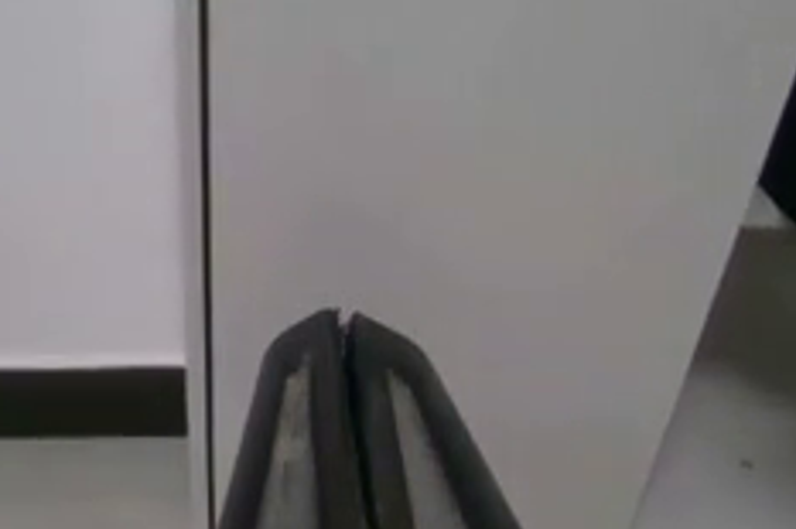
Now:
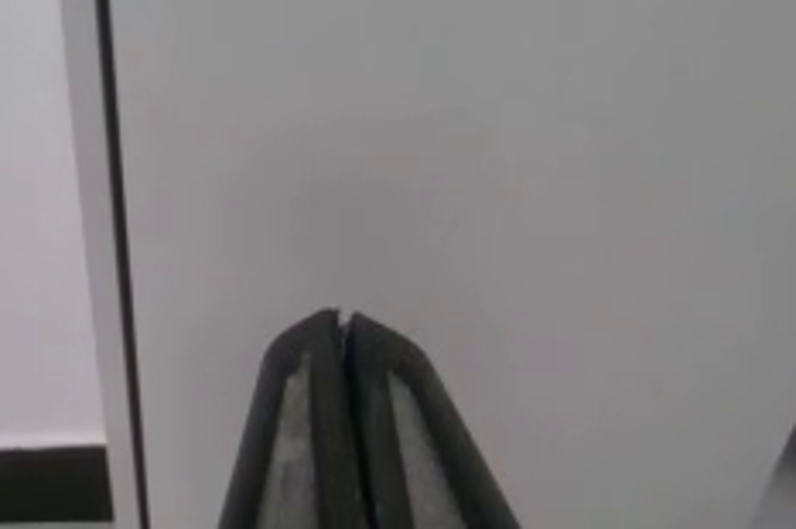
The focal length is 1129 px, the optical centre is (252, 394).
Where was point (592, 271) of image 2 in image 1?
[561, 172]
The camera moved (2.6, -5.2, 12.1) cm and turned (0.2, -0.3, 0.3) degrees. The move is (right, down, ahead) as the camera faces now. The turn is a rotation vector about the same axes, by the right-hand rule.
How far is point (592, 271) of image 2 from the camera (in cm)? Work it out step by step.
In image 1: (561, 172)
Lens distortion: small
With the camera's turn undone = (561, 172) rotated by (-0.2, 0.3, -0.3) degrees = (566, 174)
Disparity in y = 174 - 271 = -97 px
Pixels from centre = 174 - 394 = -220 px
Depth = (focal length · move down - pixels from centre · move ahead) / disparity = (1129 · (-5.2) - (-220) · 12.1) / (-97) = (-5870.8 - (-2662)) / (-97) = -3208.8 / (-97) = 33.1 cm
